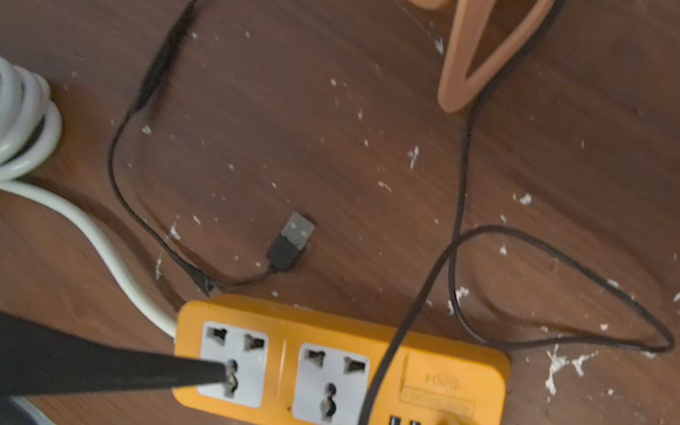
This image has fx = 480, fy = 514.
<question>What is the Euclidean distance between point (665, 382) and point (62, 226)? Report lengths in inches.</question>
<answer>Best guess: 13.2 inches.</answer>
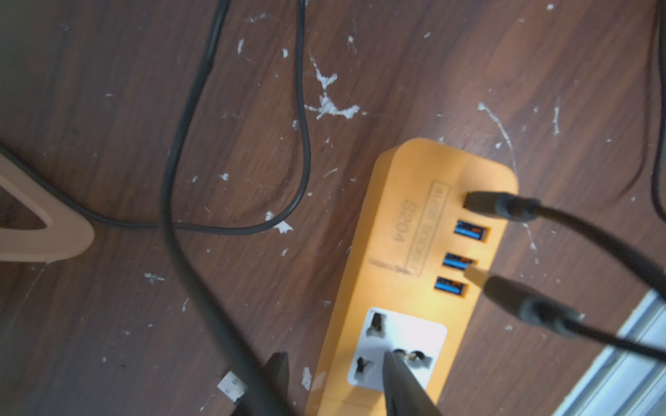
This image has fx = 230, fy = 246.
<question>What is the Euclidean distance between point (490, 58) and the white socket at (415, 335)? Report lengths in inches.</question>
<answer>Best guess: 5.1 inches.</answer>
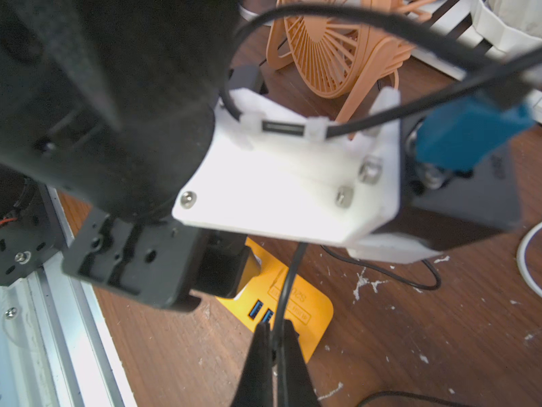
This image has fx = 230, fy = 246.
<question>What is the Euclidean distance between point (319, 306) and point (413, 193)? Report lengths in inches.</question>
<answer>Best guess: 4.8 inches.</answer>
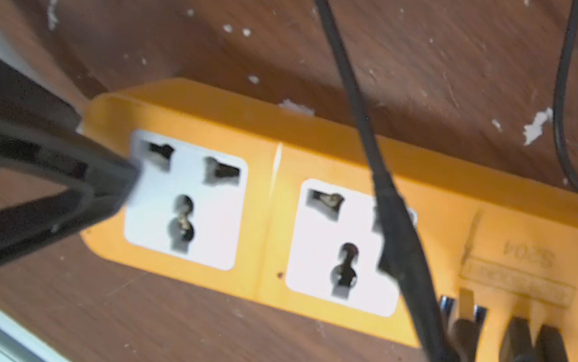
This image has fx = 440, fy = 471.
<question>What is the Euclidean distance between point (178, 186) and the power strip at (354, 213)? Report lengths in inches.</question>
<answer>Best guess: 2.0 inches.</answer>
